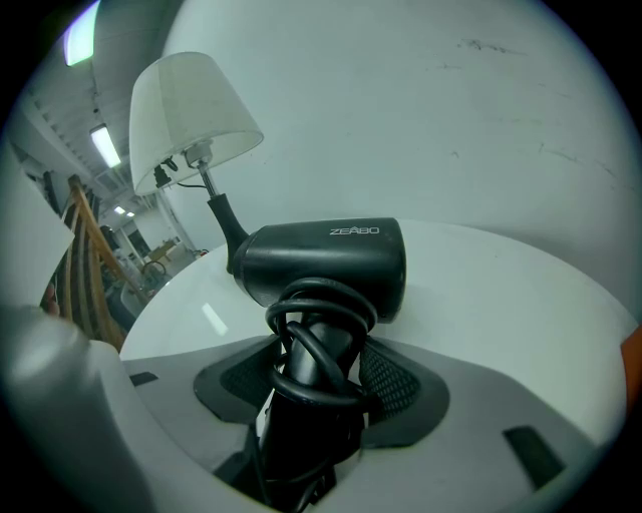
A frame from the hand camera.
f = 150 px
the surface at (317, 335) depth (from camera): 0.08 meters.
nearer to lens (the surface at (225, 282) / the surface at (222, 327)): The surface at (222, 327).
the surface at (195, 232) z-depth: 1.49 meters.
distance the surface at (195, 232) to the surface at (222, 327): 1.94 meters.
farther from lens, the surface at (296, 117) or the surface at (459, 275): The surface at (296, 117).
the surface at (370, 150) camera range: 0.23 meters.
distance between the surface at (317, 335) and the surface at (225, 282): 0.26 meters.
